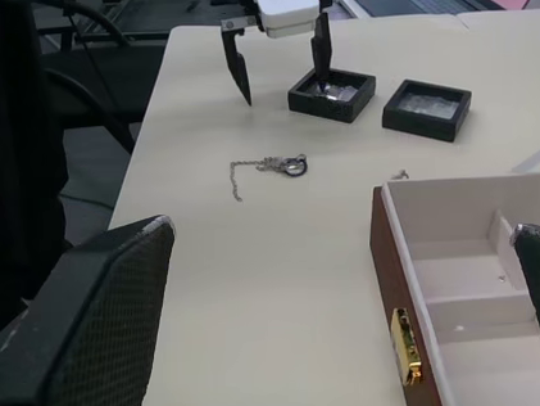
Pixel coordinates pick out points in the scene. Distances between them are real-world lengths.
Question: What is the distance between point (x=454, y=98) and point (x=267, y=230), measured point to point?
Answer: 0.246 m

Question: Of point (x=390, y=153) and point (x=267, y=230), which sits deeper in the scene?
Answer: point (x=390, y=153)

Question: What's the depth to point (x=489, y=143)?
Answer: 0.435 m

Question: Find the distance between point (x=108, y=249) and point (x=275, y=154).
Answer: 0.371 m

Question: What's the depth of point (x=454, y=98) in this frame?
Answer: 0.478 m

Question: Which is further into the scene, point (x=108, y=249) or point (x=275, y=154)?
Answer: point (x=275, y=154)

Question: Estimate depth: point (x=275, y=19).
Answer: 0.407 m

